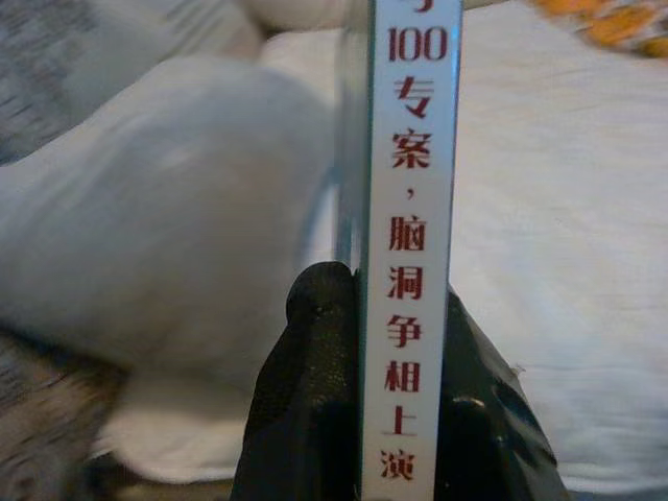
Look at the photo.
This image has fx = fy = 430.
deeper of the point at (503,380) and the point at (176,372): the point at (176,372)
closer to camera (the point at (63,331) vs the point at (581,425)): the point at (63,331)
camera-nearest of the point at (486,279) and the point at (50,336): the point at (50,336)
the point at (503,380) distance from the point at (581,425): 0.318 metres
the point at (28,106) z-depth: 0.380 metres
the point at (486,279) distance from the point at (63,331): 0.331 metres
